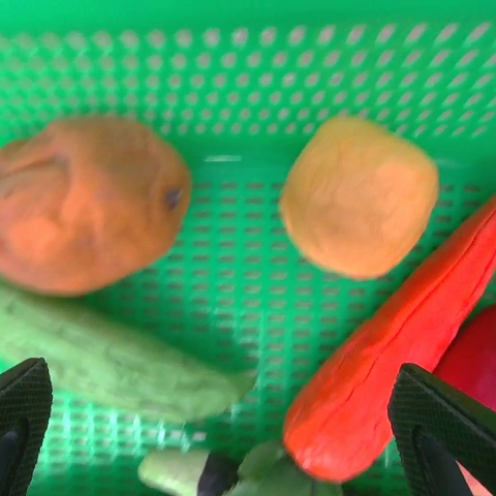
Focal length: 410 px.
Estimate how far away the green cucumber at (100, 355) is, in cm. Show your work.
True size ≈ 3.1 cm
Edge pixels: (84, 397), (114, 321)
Apparent size = √((114 − 84)² + (397 − 321)²) = 82 px
Depth = focal length × true size / apparent size = 410 × 3.1 / 82 = 15.5 cm
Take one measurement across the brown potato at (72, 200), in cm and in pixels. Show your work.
True size ≈ 5.8 cm
Edge pixels: (43, 132), (109, 283)
Apparent size = √((109 − 43)² + (283 − 132)²) = 165 px
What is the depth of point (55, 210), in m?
0.127
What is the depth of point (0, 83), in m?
0.134
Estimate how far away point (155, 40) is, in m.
0.111
